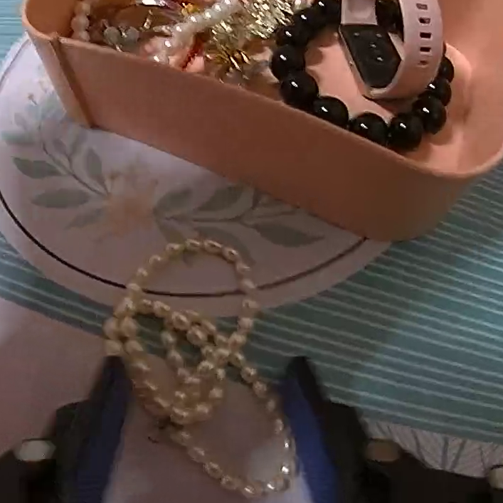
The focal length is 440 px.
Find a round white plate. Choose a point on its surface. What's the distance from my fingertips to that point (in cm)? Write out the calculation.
Where the fingertips would meet: at (209, 374), depth: about 12.9 cm
Round white plate: at (69, 185), depth: about 15.7 cm
Forward = object depth - fingertip depth = 15.7 - 12.9 = 2.8 cm
Right of the fingertips: about -5.2 cm
Down from the fingertips: about -6.3 cm
Distance = sqrt(forward^2 + right^2 + down^2) = sqrt(2.8^2 + (-5.2)^2 + (-6.3)^2) = 8.6 cm
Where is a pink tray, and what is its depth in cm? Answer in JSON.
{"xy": [246, 135], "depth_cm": 12.5}
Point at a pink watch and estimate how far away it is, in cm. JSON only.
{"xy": [404, 13], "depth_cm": 11.7}
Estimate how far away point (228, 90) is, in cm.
11.0
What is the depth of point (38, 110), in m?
0.17
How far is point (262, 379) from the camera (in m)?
0.13
